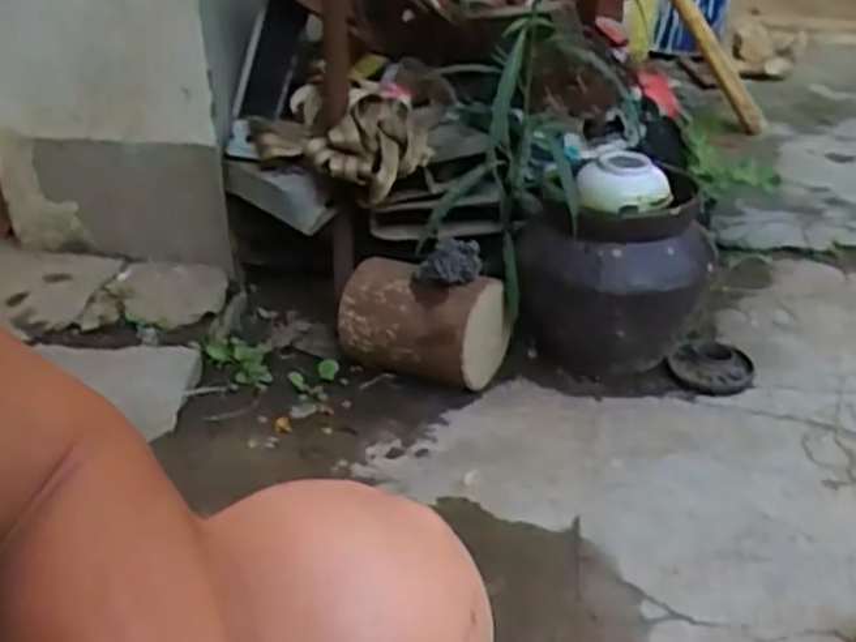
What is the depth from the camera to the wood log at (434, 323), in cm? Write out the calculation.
Edge pixels: (338, 305), (508, 340)
Physical span parallel to the image plane ≈ 24.8 cm
Apparent span = √((508 - 338)² + (340 - 305)²) = 174 px
Focal length ≈ 890 px
Depth = focal length · physical span / apparent span = 890 · 24.8 / 174 = 126.9 cm
